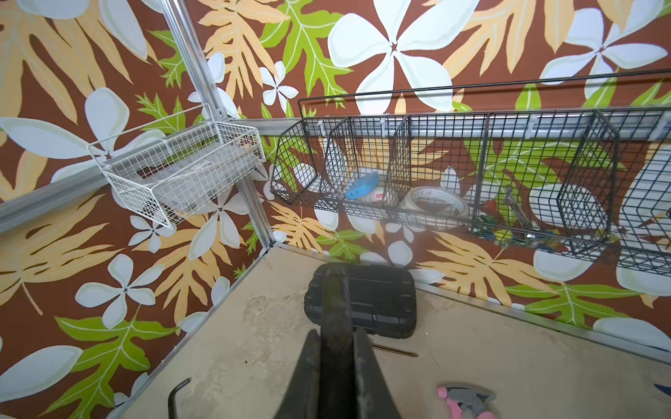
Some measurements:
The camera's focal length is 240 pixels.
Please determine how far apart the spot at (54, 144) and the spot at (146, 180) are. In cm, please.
13.1 centimeters
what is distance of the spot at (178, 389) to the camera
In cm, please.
50.3 centimeters
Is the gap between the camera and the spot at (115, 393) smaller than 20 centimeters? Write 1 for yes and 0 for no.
0
